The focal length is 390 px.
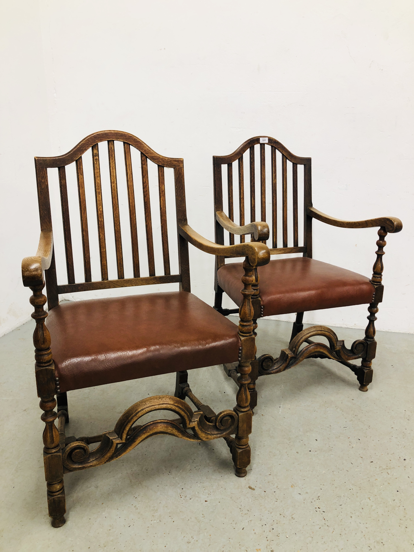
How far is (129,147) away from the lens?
147 centimetres

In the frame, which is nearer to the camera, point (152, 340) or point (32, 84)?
point (152, 340)

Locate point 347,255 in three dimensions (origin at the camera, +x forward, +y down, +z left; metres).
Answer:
(2.51, -0.13, -0.89)

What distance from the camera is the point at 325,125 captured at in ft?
7.80

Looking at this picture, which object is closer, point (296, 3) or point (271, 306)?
point (271, 306)

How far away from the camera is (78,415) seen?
1.59 m

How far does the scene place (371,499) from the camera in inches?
45.3

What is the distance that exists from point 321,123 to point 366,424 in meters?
1.73

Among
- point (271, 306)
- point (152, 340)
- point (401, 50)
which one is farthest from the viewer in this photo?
point (401, 50)

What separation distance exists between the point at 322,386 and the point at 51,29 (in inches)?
109

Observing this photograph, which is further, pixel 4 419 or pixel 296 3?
pixel 296 3

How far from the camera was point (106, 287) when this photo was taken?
1.43 m

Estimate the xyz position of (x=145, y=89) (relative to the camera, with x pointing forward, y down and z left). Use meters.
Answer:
(2.53, -1.20, 0.40)

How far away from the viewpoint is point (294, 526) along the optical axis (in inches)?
41.8

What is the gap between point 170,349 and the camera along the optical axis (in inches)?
41.1

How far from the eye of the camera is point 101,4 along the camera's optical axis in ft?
8.15

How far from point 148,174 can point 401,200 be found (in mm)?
1511

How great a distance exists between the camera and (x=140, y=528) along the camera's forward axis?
1061 millimetres

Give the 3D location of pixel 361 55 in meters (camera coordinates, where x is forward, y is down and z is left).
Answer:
(2.27, -1.27, -0.89)

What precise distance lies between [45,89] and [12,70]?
293mm

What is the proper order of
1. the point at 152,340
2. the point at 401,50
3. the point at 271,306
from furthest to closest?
the point at 401,50 → the point at 271,306 → the point at 152,340

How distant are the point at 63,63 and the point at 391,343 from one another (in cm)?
276

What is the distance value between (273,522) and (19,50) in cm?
283
